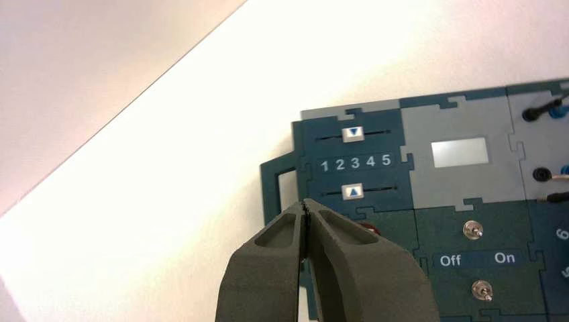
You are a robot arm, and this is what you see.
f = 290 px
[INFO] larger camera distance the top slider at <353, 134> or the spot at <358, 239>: top slider at <353, 134>
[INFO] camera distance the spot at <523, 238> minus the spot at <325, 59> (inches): -5.1
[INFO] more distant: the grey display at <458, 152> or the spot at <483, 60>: spot at <483, 60>
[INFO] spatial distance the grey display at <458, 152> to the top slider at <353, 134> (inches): 4.0
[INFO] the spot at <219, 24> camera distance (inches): 16.3
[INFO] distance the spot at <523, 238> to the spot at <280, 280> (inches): 11.4
